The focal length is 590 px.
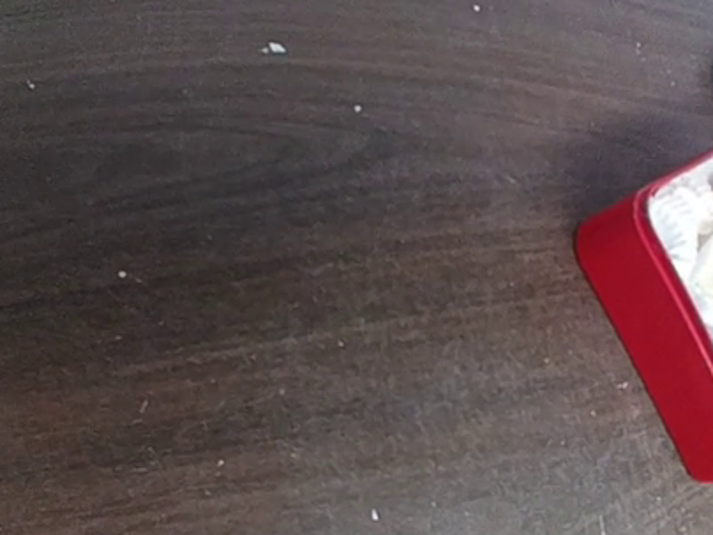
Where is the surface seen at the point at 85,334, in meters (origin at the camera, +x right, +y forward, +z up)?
(-0.115, 0.235, -0.026)

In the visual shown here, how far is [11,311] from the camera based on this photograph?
228 mm

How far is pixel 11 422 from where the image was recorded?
0.705ft

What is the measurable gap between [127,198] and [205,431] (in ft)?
0.356

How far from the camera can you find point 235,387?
0.247m

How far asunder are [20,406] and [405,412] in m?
0.170

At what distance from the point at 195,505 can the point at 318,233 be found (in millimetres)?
133

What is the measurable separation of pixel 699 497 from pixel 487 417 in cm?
16.1

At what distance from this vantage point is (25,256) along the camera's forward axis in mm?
236

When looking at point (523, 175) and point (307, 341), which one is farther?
point (523, 175)

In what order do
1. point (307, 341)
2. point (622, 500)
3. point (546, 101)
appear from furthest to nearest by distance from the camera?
point (546, 101) → point (622, 500) → point (307, 341)

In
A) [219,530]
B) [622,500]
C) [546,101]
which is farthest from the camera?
[546,101]

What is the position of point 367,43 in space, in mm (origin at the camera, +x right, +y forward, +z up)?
(4, 319, 126)

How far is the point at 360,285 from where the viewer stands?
27.7 centimetres

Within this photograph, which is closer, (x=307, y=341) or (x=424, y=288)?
(x=307, y=341)

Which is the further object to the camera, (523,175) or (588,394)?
(523,175)

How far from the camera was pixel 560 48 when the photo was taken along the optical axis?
1.207ft

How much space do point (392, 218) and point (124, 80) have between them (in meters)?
0.151

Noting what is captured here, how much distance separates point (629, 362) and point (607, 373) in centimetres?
1.8

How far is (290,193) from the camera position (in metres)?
0.280

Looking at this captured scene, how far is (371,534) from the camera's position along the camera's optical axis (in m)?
0.243

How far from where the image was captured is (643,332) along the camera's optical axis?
29.4 cm

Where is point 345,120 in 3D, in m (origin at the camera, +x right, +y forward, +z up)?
(-0.007, 0.301, 0.075)
